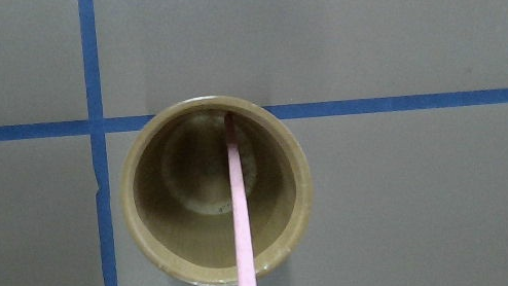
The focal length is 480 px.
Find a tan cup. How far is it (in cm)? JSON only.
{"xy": [174, 186], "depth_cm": 30.6}
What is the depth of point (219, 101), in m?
0.211
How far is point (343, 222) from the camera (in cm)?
34.2
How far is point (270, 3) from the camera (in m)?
0.329
